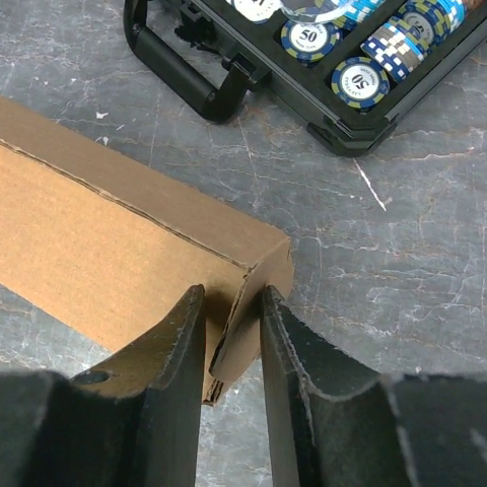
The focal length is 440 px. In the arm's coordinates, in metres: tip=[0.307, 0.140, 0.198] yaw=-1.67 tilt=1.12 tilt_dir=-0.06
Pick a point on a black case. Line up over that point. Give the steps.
Black case: pixel (216, 29)
Where the gripper would land: (232, 294)
Offset right in the image ~ -0.027 m
Offset up in the image ~ 0.219 m
Image right, in the arm's axes = (cos(yaw), sin(yaw)) = (cos(-1.67), sin(-1.67)) = (-0.099, -0.995)
Image up, in the arm's axes = (-sin(yaw), cos(yaw)) = (0.995, -0.099)
Move = offset right * image right + offset up * image up = -0.027 * (-0.099, -0.995) + 0.219 * (0.995, -0.099) = (0.221, 0.005) m
Goal = tip + move = (0.307, 0.140) + (0.221, 0.005) = (0.528, 0.145) m
Length of the move = sqrt(0.221**2 + 0.005**2) = 0.221 m
Lined up to begin with (within 0.02 m)? 0.221 >= 0.02, so no
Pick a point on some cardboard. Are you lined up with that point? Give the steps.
Cardboard: pixel (76, 225)
Where the gripper would land: (232, 294)
Offset right in the image ~ -0.057 m
Offset up in the image ~ 0.025 m
Image right, in the arm's axes = (cos(yaw), sin(yaw)) = (cos(-1.67), sin(-1.67)) = (-0.099, -0.995)
Image up, in the arm's axes = (-sin(yaw), cos(yaw)) = (0.995, -0.099)
Move = offset right * image right + offset up * image up = -0.057 * (-0.099, -0.995) + 0.025 * (0.995, -0.099) = (0.031, 0.054) m
Goal = tip + move = (0.307, 0.140) + (0.031, 0.054) = (0.338, 0.194) m
Length of the move = sqrt(0.031**2 + 0.054**2) = 0.062 m
Lined up (within 0.02 m)? 0.062 >= 0.02, so no
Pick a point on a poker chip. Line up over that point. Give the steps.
Poker chip: pixel (360, 81)
Where the gripper would land: (232, 294)
Offset right in the image ~ 0.078 m
Offset up in the image ~ 0.168 m
Image right, in the arm's axes = (cos(yaw), sin(yaw)) = (cos(-1.67), sin(-1.67)) = (-0.099, -0.995)
Image up, in the arm's axes = (-sin(yaw), cos(yaw)) = (0.995, -0.099)
Move = offset right * image right + offset up * image up = 0.078 * (-0.099, -0.995) + 0.168 * (0.995, -0.099) = (0.159, -0.094) m
Goal = tip + move = (0.307, 0.140) + (0.159, -0.094) = (0.466, 0.046) m
Length of the move = sqrt(0.159**2 + (-0.094)**2) = 0.185 m
Lined up to begin with (within 0.02 m)? 0.185 >= 0.02, so no
